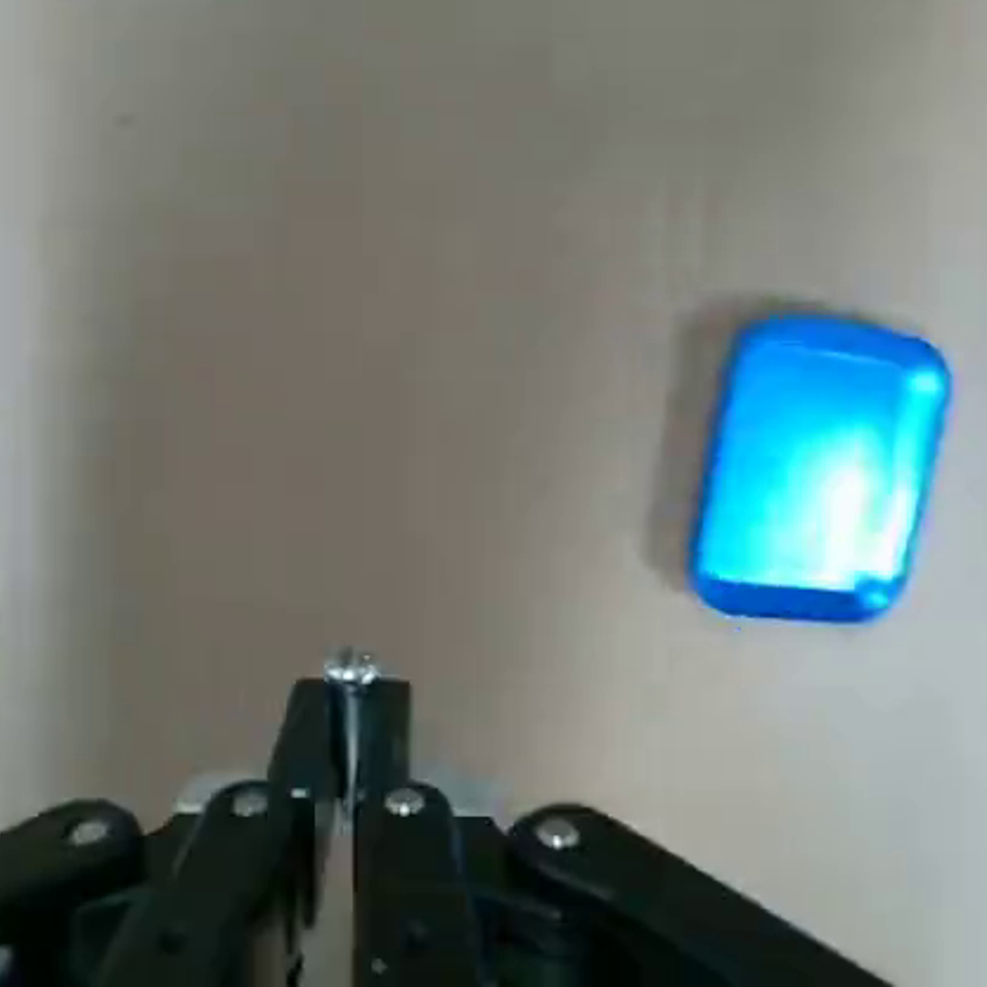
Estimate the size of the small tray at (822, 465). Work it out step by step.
Actual size: about 11.0 cm
Edges: (787, 617), (849, 318)
Size in pixels = sqrt((849 - 787)^2 + (617 - 318)^2) = 305 px
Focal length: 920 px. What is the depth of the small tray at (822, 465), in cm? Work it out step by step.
Depth = focal length * actual size / size in pixels = 920 * 11.0 / 305 = 33.2 cm
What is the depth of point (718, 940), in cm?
8.5
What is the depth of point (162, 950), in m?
0.077
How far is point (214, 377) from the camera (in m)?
0.296
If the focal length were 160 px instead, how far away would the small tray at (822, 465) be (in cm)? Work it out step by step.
Depth = focal length * actual size / size in pixels = 160 * 11.0 / 305 = 5.8 cm
